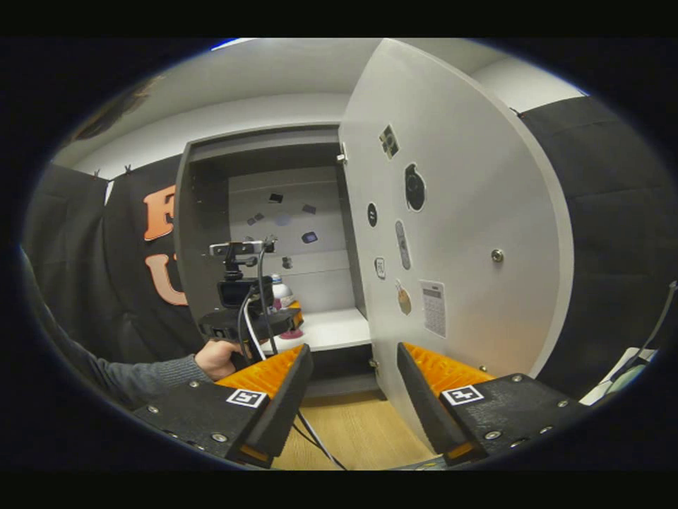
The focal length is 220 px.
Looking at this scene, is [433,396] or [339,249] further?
[339,249]

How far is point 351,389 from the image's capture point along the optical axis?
0.512 metres

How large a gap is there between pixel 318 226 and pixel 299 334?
1.392ft

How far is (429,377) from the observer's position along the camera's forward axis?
0.087 m

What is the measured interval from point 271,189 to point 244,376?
740mm

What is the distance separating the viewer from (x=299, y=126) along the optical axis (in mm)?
431

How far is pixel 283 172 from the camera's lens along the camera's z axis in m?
0.717

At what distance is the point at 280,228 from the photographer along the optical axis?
739mm

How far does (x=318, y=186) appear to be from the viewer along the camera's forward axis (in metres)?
0.755

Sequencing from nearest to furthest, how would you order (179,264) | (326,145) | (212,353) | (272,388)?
(272,388) → (212,353) → (179,264) → (326,145)

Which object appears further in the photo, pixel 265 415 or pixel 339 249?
pixel 339 249

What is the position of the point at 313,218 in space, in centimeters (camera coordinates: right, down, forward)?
(-9.4, -14.7, 76.4)

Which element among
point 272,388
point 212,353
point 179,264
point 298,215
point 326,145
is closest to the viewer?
point 272,388

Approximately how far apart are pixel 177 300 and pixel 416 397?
1.018 meters

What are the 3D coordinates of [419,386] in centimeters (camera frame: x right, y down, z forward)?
(4.0, 7.4, 8.1)

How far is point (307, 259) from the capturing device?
0.769m

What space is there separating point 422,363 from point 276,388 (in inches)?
3.37

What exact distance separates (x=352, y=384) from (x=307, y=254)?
52.9 centimetres

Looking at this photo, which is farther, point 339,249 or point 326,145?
point 339,249

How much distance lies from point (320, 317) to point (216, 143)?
0.703 meters

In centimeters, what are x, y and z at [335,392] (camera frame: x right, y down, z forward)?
(-1.8, 45.6, 50.0)

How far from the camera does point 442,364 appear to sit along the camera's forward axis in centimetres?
9.7

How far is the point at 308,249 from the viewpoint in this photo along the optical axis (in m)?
0.769
